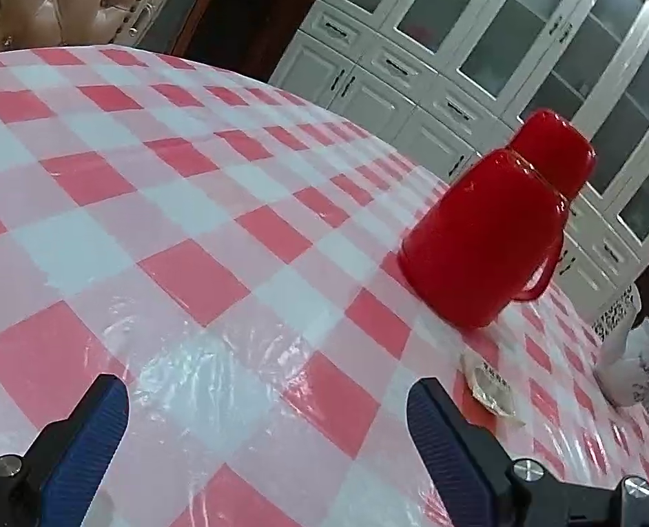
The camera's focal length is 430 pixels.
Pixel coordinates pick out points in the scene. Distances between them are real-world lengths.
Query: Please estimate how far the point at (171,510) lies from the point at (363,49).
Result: approximately 226.6 centimeters
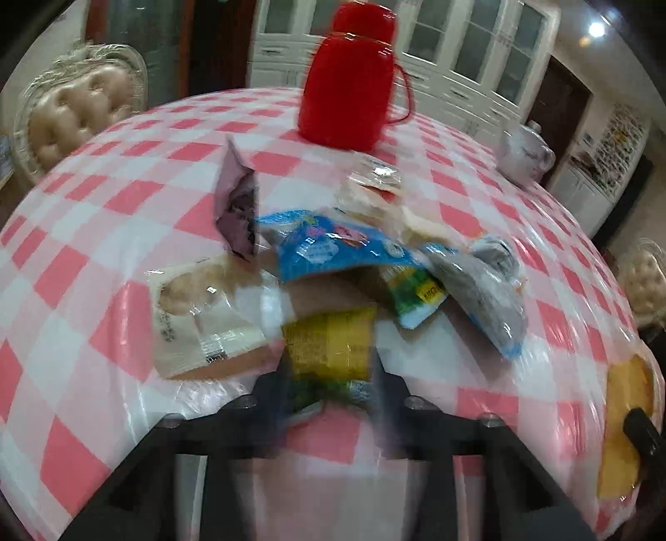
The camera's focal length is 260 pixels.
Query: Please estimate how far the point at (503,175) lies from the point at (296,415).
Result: approximately 62.5 centimeters
